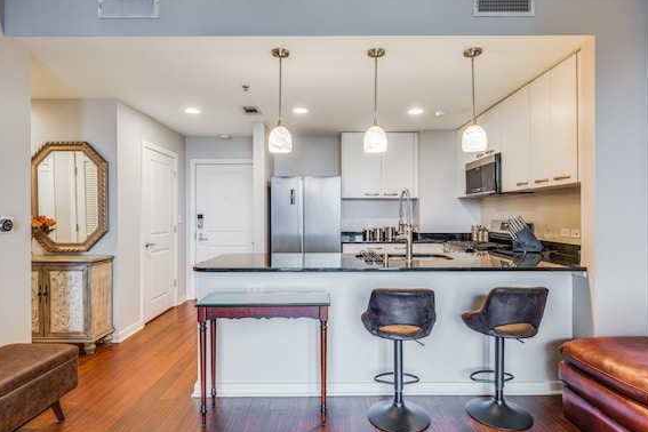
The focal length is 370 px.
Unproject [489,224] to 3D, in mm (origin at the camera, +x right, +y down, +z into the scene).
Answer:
(2093, 110, 4711)

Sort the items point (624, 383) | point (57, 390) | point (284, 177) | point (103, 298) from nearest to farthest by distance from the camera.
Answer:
point (624, 383), point (57, 390), point (103, 298), point (284, 177)

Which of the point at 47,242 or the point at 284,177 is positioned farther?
the point at 284,177

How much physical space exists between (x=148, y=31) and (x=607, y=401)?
10.9 feet

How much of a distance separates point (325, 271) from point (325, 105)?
2049 mm

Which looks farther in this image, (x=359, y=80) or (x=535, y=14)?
(x=359, y=80)

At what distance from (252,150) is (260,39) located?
9.77 feet

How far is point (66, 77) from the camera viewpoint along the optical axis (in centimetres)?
302

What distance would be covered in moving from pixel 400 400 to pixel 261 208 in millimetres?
2894

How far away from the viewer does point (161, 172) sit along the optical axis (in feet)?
15.1

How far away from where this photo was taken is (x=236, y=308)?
2.14m

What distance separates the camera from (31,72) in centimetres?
282

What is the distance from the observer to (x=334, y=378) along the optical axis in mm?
2520

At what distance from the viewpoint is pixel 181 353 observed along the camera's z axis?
327cm

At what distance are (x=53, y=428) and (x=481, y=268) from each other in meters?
2.73

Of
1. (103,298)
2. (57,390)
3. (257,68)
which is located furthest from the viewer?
(103,298)

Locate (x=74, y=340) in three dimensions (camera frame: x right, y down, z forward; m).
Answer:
(-2.17, 1.08, 3.24)

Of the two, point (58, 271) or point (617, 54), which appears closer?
point (617, 54)

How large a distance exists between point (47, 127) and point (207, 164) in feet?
6.53

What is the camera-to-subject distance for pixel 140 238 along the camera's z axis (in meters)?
4.02

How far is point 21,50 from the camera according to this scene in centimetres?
251

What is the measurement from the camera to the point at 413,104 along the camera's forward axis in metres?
3.80

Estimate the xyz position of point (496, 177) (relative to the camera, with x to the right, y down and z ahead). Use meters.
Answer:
(1.74, -0.38, 3.77)
